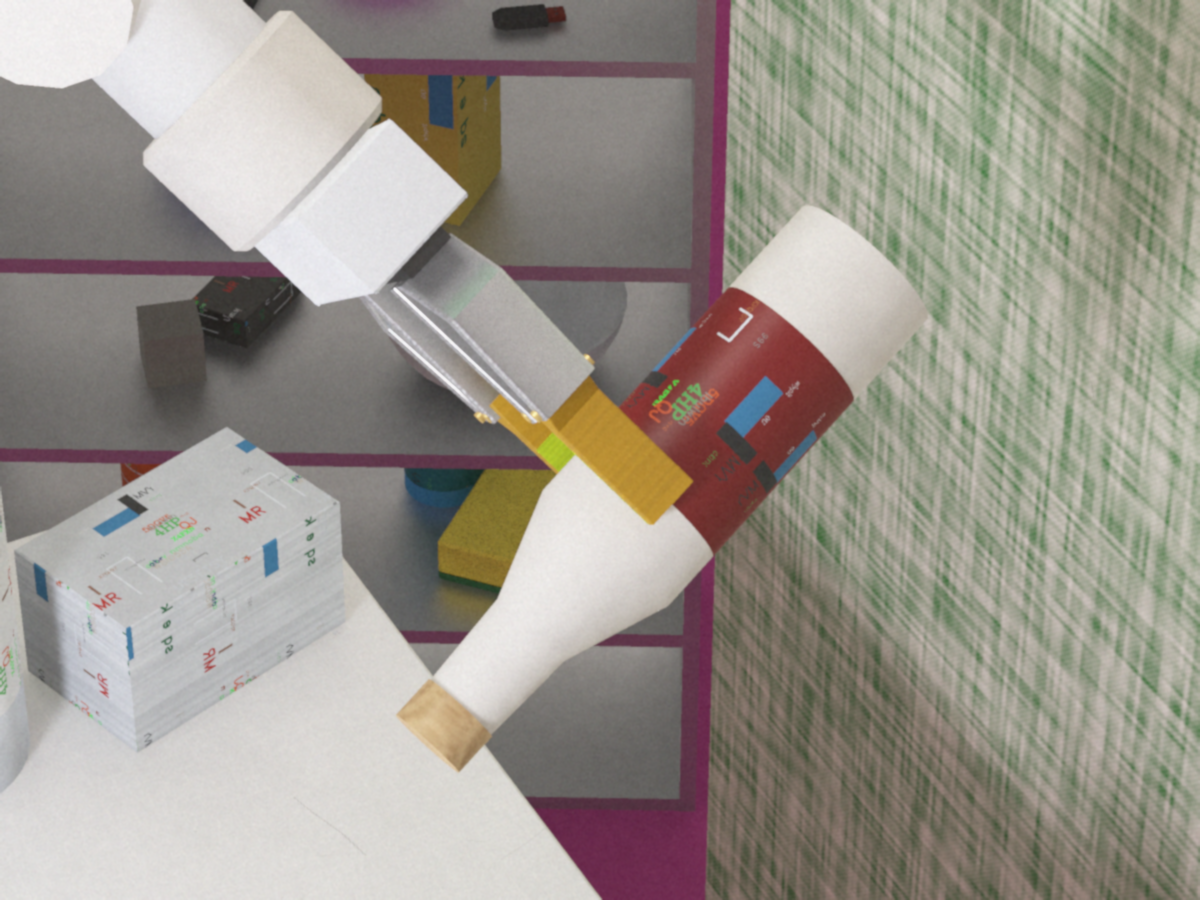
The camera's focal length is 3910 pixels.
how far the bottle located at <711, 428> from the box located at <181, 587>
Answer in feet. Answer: roughly 1.3ft
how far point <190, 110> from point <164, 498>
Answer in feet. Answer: roughly 1.4ft
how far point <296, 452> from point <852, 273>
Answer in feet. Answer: roughly 4.4ft
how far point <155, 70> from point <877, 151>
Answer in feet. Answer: roughly 1.7ft
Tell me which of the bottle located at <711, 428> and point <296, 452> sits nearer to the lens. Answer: the bottle located at <711, 428>
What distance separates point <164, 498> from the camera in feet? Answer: roughly 5.6ft
